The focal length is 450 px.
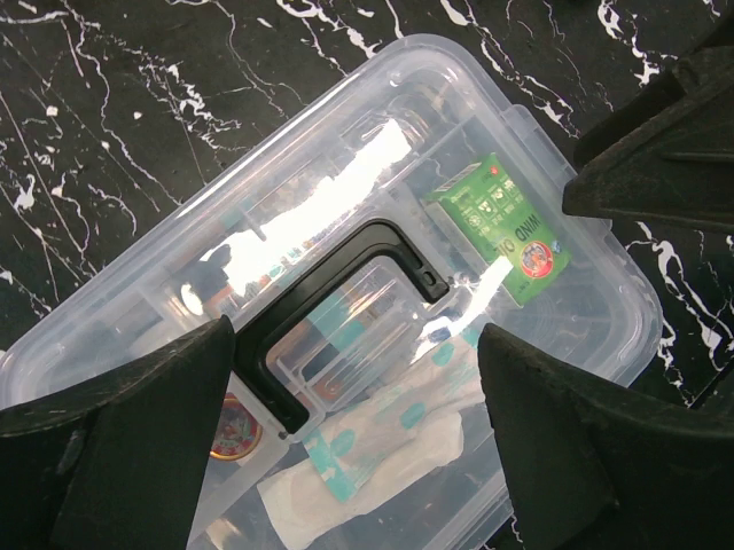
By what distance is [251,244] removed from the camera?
15.8 centimetres

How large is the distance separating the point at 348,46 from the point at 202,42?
95 millimetres

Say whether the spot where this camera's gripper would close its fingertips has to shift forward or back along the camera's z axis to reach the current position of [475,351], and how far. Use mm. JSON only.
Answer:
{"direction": "forward", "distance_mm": 35}

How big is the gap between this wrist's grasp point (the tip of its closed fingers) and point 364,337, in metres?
0.02

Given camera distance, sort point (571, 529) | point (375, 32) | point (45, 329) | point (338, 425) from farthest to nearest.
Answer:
1. point (375, 32)
2. point (338, 425)
3. point (45, 329)
4. point (571, 529)

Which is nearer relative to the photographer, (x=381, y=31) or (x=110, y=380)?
(x=110, y=380)

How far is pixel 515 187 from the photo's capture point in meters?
0.18

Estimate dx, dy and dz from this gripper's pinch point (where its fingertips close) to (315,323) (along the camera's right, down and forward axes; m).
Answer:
(-0.013, -0.003, 0.011)

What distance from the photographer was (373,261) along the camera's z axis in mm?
165

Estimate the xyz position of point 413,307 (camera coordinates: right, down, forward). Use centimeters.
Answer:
(2.0, 1.1, 16.7)

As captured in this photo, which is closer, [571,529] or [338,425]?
[571,529]

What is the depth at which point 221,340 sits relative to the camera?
142mm

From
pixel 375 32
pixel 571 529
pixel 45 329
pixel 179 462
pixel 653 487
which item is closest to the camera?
pixel 653 487

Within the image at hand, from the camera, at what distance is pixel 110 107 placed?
0.899 feet

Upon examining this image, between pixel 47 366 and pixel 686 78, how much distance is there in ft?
0.94

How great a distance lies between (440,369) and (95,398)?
0.432 feet

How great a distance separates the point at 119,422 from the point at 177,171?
0.23 metres

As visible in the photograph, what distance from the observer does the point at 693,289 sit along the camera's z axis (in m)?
0.34

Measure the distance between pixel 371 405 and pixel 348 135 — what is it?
0.344ft

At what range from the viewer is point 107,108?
0.898ft

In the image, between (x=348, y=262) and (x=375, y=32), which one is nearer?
(x=348, y=262)

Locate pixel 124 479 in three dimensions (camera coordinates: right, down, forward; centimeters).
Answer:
(-4.4, 3.8, 8.4)

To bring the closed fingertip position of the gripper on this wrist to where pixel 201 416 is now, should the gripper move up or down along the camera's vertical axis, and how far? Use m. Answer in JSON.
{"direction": "down", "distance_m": 0.019}

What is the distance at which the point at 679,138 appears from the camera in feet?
0.48

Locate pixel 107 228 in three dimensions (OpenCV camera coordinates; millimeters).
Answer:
(-153, -30, 271)

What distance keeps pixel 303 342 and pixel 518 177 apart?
0.11 m

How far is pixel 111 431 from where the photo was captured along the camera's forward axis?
80 mm
